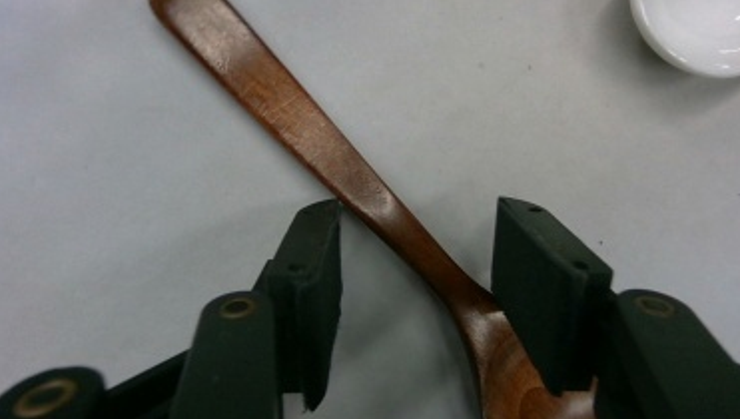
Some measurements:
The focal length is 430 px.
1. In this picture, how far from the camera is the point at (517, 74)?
12.1 centimeters
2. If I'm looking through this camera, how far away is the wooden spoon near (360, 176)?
10.6 centimeters
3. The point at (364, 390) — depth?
10.8 centimeters
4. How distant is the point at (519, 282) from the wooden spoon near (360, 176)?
4.5 centimeters
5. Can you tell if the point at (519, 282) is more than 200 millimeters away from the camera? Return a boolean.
False
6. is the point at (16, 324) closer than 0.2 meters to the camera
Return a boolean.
True
